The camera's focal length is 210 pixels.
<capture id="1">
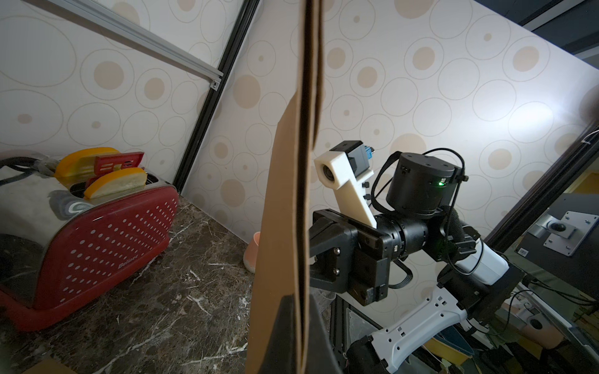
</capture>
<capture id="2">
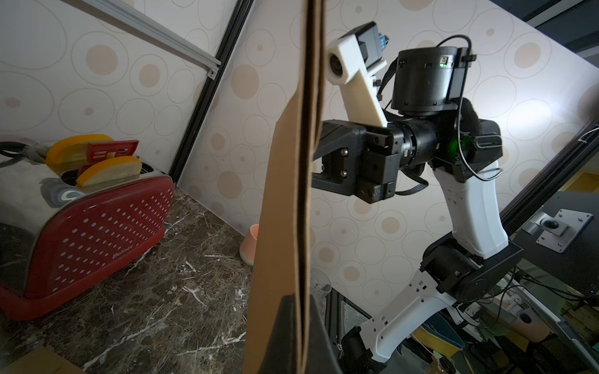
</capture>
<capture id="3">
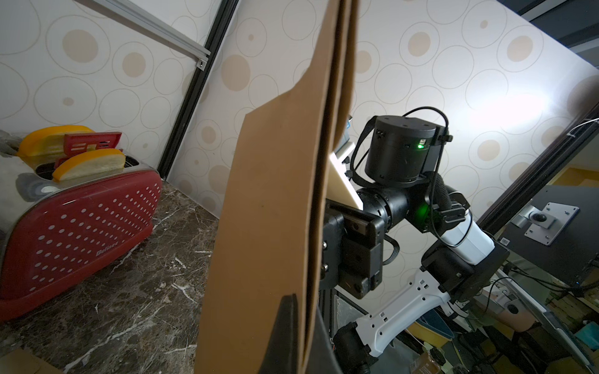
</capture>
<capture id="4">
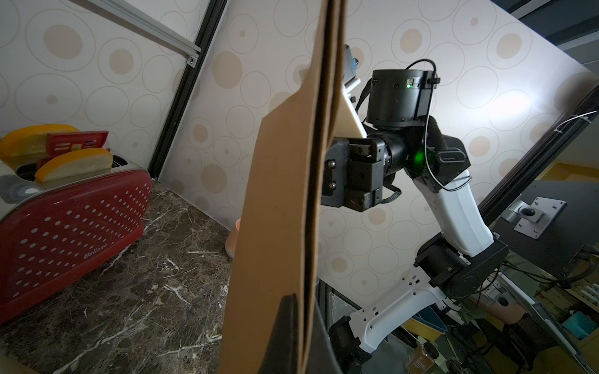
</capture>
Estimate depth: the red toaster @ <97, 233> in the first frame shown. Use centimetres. 32.6 cm
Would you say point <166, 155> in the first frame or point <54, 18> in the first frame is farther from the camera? point <166, 155> in the first frame
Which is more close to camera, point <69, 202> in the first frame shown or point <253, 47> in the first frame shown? point <69, 202> in the first frame shown
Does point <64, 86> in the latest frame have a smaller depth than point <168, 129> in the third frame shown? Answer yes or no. yes
